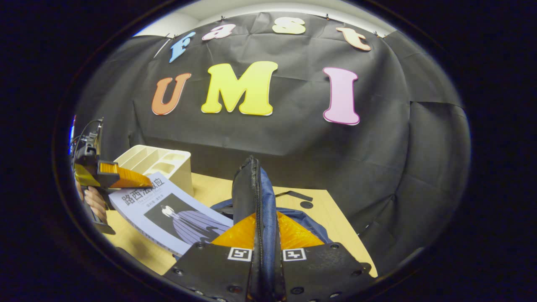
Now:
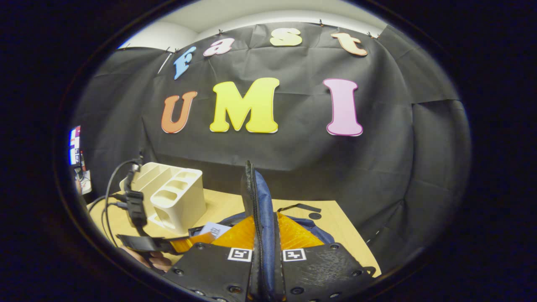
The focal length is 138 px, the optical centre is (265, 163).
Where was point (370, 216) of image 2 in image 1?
[360, 209]
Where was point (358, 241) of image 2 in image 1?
[352, 235]
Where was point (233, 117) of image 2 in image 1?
[226, 98]
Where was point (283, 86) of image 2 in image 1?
[281, 70]
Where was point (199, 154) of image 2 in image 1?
[188, 135]
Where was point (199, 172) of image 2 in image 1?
[188, 153]
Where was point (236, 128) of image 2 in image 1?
[229, 109]
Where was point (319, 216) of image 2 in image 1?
[310, 205]
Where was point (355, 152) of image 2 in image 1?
[350, 142]
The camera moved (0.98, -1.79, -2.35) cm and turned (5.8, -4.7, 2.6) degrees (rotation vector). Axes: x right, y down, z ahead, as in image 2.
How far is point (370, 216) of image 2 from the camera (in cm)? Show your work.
In image 1: (360, 209)
Lens distortion: too large to triangulate
Depth ≈ 53.2 cm
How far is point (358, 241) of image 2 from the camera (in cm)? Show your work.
In image 1: (352, 235)
Lens distortion: too large to triangulate
Depth ≈ 31.3 cm
